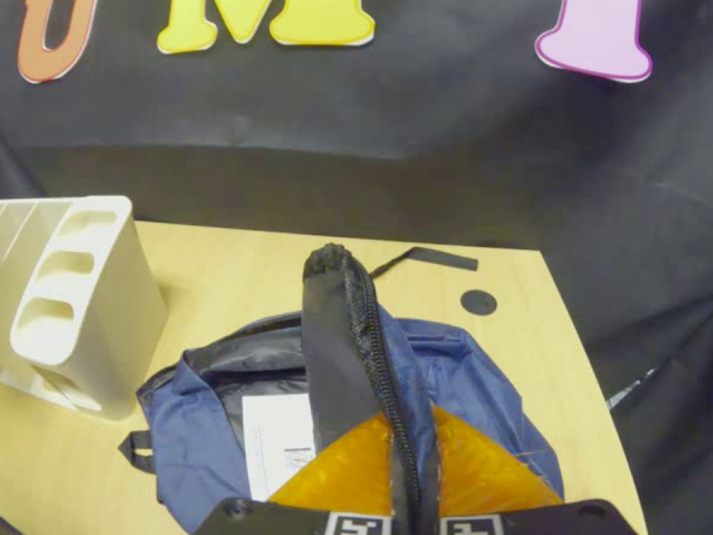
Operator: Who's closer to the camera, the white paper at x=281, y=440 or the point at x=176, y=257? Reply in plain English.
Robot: Of the white paper at x=281, y=440 and the point at x=176, y=257, the lower depth value goes to the white paper at x=281, y=440.
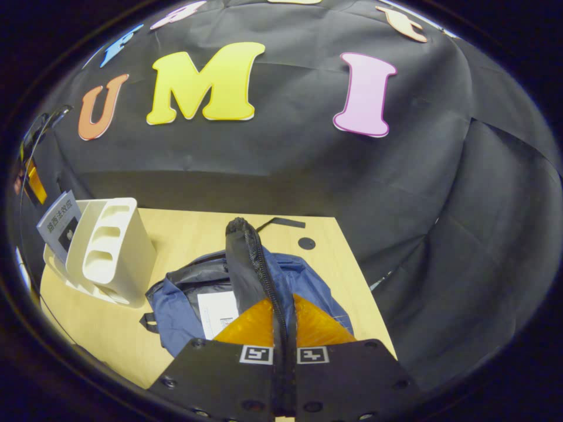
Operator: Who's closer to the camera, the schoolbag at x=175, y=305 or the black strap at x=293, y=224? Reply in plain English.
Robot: Of the schoolbag at x=175, y=305 and the black strap at x=293, y=224, the lower depth value goes to the schoolbag.
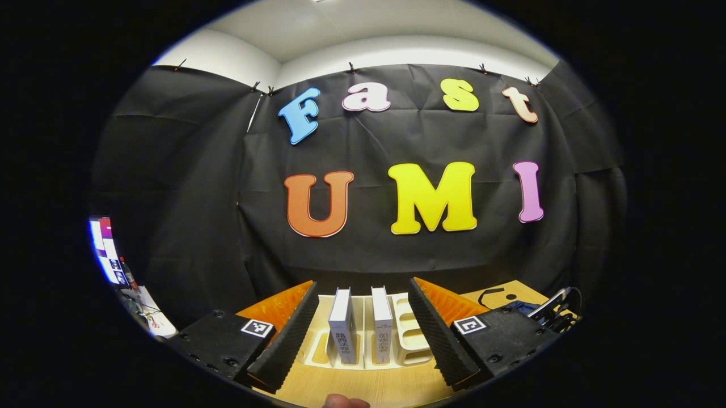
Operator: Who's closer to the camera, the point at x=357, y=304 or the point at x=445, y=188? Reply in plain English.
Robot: Of the point at x=357, y=304 and the point at x=445, y=188, the lower depth value goes to the point at x=357, y=304.
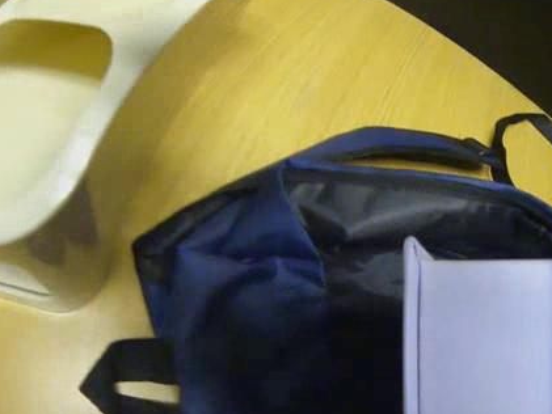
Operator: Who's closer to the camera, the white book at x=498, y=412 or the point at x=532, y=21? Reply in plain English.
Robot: Of the white book at x=498, y=412 and the point at x=532, y=21, the lower depth value goes to the white book at x=498, y=412.
